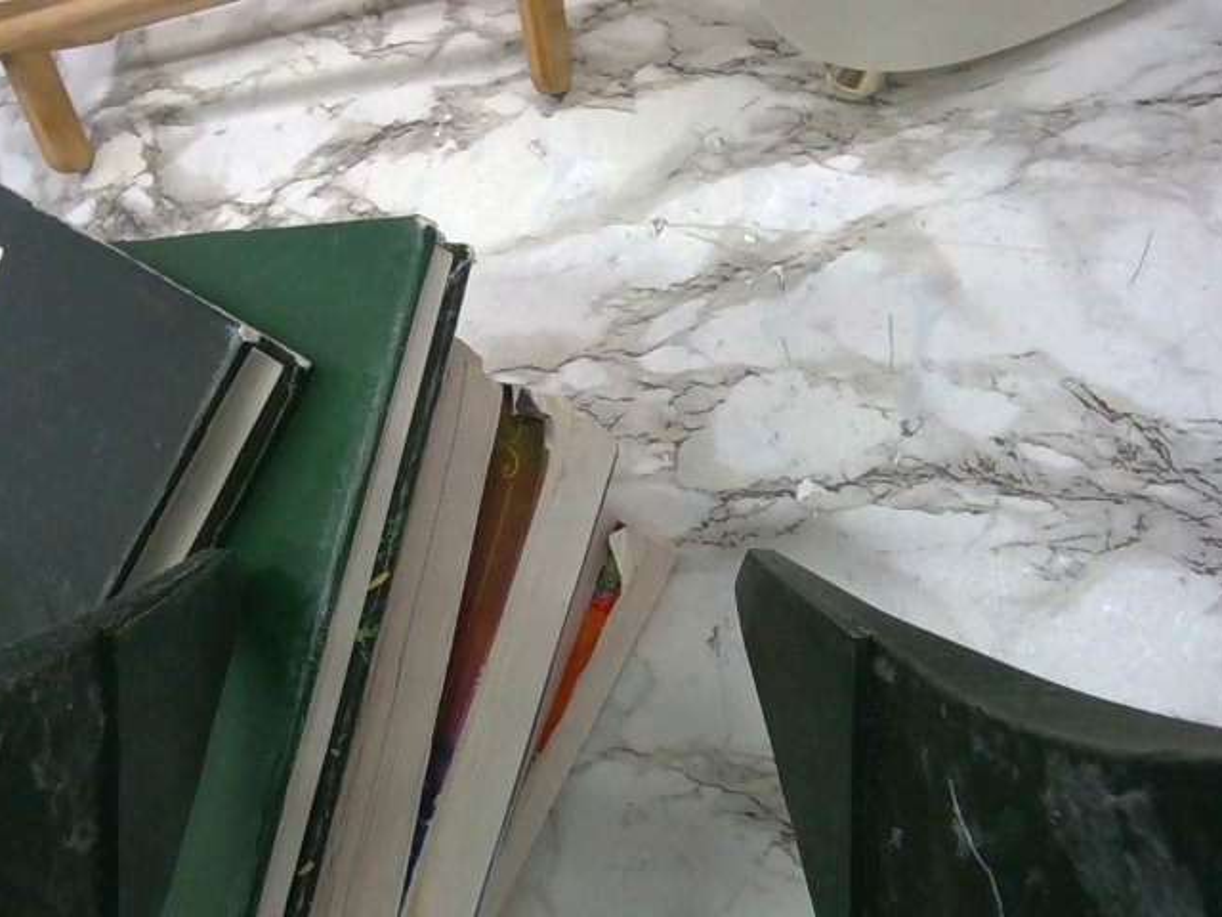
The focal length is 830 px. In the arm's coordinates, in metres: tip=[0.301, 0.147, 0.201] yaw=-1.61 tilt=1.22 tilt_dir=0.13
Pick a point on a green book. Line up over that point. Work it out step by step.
Green book: pixel (350, 287)
Where the gripper would land: (708, 645)
Gap right in the image ≈ -0.021 m
Gap up in the image ≈ 0.053 m
Image right, in the arm's axes = (cos(yaw), sin(yaw)) = (cos(-1.61), sin(-1.61)) = (-0.039, -0.999)
Image up, in the arm's axes = (-sin(yaw), cos(yaw)) = (0.999, -0.039)
Move = gap right * image right + gap up * image up = -0.021 * (-0.039, -0.999) + 0.053 * (0.999, -0.039) = (0.054, 0.019) m
Target = tip + move = (0.301, 0.147) + (0.054, 0.019) = (0.355, 0.166) m
Distance to move = sqrt(0.054^2 + 0.019^2) = 0.057 m
Already lined up (within 0.02 m)? 0.057 >= 0.02, so no
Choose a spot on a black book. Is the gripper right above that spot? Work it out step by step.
Black book: pixel (52, 440)
Where the gripper would land: (708, 645)
Gap right in the image ≈ -0.084 m
Gap up in the image ≈ 0.028 m
Image right, in the arm's axes = (cos(yaw), sin(yaw)) = (cos(-1.61), sin(-1.61)) = (-0.039, -0.999)
Image up, in the arm's axes = (-sin(yaw), cos(yaw)) = (0.999, -0.039)
Move = gap right * image right + gap up * image up = -0.084 * (-0.039, -0.999) + 0.028 * (0.999, -0.039) = (0.031, 0.083) m
Target = tip + move = (0.301, 0.147) + (0.031, 0.083) = (0.332, 0.230) m
Distance to move = sqrt(0.031^2 + 0.083^2) = 0.089 m
Lined up (within 0.02 m)? 0.089 >= 0.02, so no
